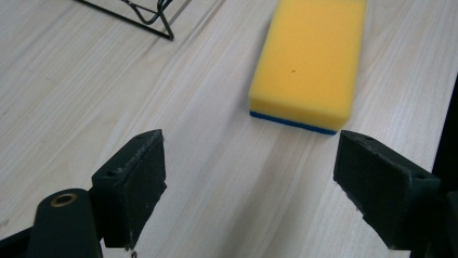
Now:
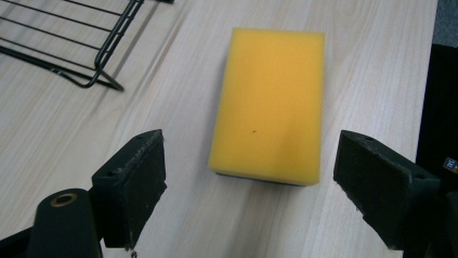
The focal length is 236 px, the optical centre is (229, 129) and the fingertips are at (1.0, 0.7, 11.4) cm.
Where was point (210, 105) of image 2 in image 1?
[251, 59]
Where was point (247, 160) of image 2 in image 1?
[284, 93]
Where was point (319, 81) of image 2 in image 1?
[358, 37]
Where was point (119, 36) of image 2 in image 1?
out of view
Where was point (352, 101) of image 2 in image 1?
[385, 69]
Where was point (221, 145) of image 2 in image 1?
[262, 78]
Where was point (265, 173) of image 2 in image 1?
[300, 106]
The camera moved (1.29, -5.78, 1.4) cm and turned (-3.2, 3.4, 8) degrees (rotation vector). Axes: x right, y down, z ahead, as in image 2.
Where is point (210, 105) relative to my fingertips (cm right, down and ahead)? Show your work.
In image 1: (251, 59)
Lens distortion: small
With the camera's turn undone = (251, 59) rotated by (3.2, -3.4, -8) degrees = (226, 43)
Shift in y = 43 - 105 = -62 px
Pixels from centre = 43 - 129 = -86 px
Depth = (focal length × move down - pixels from centre × move ahead) / shift = (236 × (-5.78) - (-86) × 1.4) / (-62) = (-1364.08 - (-120.4)) / (-62) = -1243.68 / (-62) = 20.1 cm
Right of the camera = (x - centre x) × depth / focal length = (210 - 229) × 20.1 / 236 = -1.6 cm
Down from the camera = (y - centre y) × depth / focal length = (105 - 129) × 20.1 / 236 = -2.0 cm
Offset = (right, down, depth) - fingertips = (-1.6, -2.0, 20.1) - (1.0, 0.7, 11.4) = (-2.6, -2.7, 8.7) cm
Between the fingers? no
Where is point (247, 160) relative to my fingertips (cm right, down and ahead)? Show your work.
In image 1: (284, 93)
Lens distortion: small
With the camera's turn undone = (284, 93) rotated by (3.2, -3.4, -8) degrees = (264, 74)
Shift in y = 74 - 160 = -86 px
Pixels from centre = 74 - 129 = -55 px
Depth = (focal length × move down - pixels from centre × move ahead) / shift = (236 × (-5.78) - (-55) × 1.4) / (-86) = (-1364.08 - (-77)) / (-86) = -1287.08 / (-86) = 15.0 cm
Right of the camera = (x - centre x) × depth / focal length = (247 - 229) × 15.0 / 236 = 1.1 cm
Down from the camera = (y - centre y) × depth / focal length = (160 - 129) × 15.0 / 236 = 2.0 cm
Offset = (right, down, depth) - fingertips = (1.1, 2.0, 15.0) - (1.0, 0.7, 11.4) = (0.1, 1.3, 3.6) cm
Between the fingers? no
